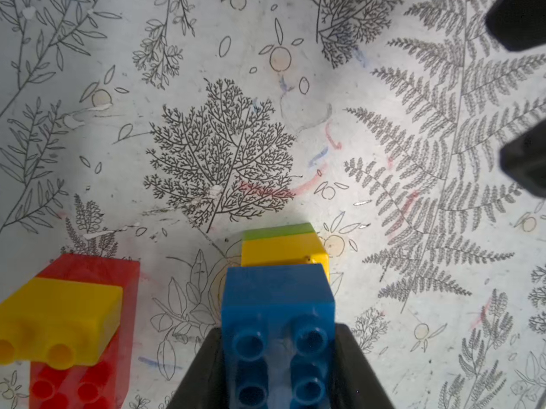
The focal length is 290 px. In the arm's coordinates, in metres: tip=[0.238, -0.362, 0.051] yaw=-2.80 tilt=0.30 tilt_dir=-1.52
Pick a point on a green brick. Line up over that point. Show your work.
Green brick: pixel (300, 228)
Going straight down, the gripper lands at: (275, 338)
Gap right in the image ≈ 0.014 m
Gap up in the image ≈ 0.021 m
Image right, in the arm's axes = (cos(yaw), sin(yaw)) = (cos(-2.80), sin(-2.80)) = (-0.942, -0.335)
Image up, in the arm's axes = (-sin(yaw), cos(yaw)) = (0.335, -0.942)
Move = gap right × image right + gap up × image up = 0.014 × (-0.942, -0.335) + 0.021 × (0.335, -0.942) = (-0.006, -0.024) m
New position = tip + move = (0.238, -0.362) + (-0.006, -0.024) = (0.232, -0.386) m
Length of the move = √((-0.006)² + (-0.024)²) = 0.025 m
Lined up before the move (within 0.02 m)? 0.025 ≥ 0.02, so no
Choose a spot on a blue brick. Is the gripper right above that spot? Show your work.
Blue brick: pixel (276, 307)
Going straight down, the gripper lands at: (275, 338)
Gap right in the image ≈ -0.002 m
Gap up in the image ≈ 0.020 m
Image right, in the arm's axes = (cos(yaw), sin(yaw)) = (cos(-2.80), sin(-2.80)) = (-0.942, -0.335)
Image up, in the arm's axes = (-sin(yaw), cos(yaw)) = (0.335, -0.942)
Move = gap right × image right + gap up × image up = -0.002 × (-0.942, -0.335) + 0.020 × (0.335, -0.942) = (0.009, -0.018) m
New position = tip + move = (0.238, -0.362) + (0.009, -0.018) = (0.247, -0.380) m
Length of the move = √(0.009² + (-0.018)²) = 0.02012 m
Lined up (within 0.02 m)? 0.02012 ≥ 0.02, so no
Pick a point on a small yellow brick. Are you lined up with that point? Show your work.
Small yellow brick: pixel (55, 323)
Going straight down, the gripper lands at: (275, 338)
Gap right in the image ≈ -0.068 m
Gap up in the image ≈ 0.008 m
Image right, in the arm's axes = (cos(yaw), sin(yaw)) = (cos(-2.80), sin(-2.80)) = (-0.942, -0.335)
Image up, in the arm's axes = (-sin(yaw), cos(yaw)) = (0.335, -0.942)
Move = gap right × image right + gap up × image up = -0.068 × (-0.942, -0.335) + 0.008 × (0.335, -0.942) = (0.067, 0.015) m
New position = tip + move = (0.238, -0.362) + (0.067, 0.015) = (0.305, -0.347) m
Length of the move = √(0.067² + 0.015²) = 0.069 m
Lined up (within 0.02 m)? 0.069 ≥ 0.02, so no
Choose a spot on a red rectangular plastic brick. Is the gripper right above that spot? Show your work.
Red rectangular plastic brick: pixel (78, 397)
Going straight down, the gripper lands at: (275, 338)
Gap right in the image ≈ -0.077 m
Gap up in the image ≈ -0.033 m
Image right, in the arm's axes = (cos(yaw), sin(yaw)) = (cos(-2.80), sin(-2.80)) = (-0.942, -0.335)
Image up, in the arm's axes = (-sin(yaw), cos(yaw)) = (0.335, -0.942)
Move = gap right × image right + gap up × image up = -0.077 × (-0.942, -0.335) + (-0.033) × (0.335, -0.942) = (0.061, 0.057) m
New position = tip + move = (0.238, -0.362) + (0.061, 0.057) = (0.299, -0.305) m
Length of the move = √(0.061² + 0.057²) = 0.083 m
Lined up (within 0.02 m)? 0.083 ≥ 0.02, so no
